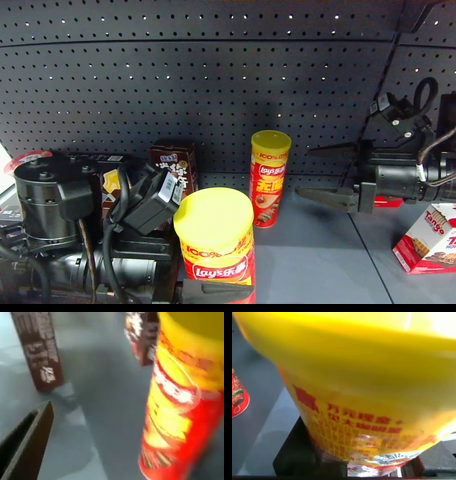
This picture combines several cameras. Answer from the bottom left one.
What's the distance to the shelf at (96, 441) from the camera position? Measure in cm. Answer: about 34.0 cm
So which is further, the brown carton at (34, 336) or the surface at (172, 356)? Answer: the brown carton at (34, 336)
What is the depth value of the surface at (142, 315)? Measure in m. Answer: about 0.362 m
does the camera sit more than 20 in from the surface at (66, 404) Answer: no
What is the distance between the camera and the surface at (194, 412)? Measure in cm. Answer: about 18.3 cm
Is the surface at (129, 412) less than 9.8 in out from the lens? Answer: no
